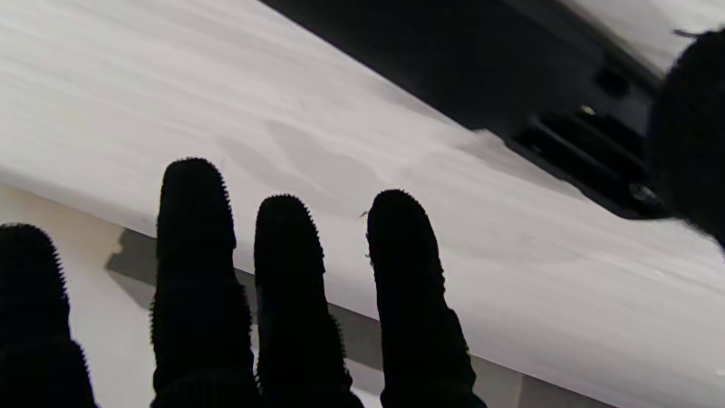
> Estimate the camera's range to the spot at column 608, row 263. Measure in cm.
The z-distance from the camera to the spot at column 608, row 263 is 21.0 cm.
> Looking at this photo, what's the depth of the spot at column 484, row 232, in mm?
Seen from the camera, the spot at column 484, row 232 lies at a depth of 218 mm.
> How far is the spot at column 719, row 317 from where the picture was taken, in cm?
The range from the camera to the spot at column 719, row 317 is 22.8 cm.
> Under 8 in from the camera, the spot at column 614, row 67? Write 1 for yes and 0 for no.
1
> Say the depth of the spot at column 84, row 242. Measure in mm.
Measured from the camera, the spot at column 84, row 242 is 448 mm away.
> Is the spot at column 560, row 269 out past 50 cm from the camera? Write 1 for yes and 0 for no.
0
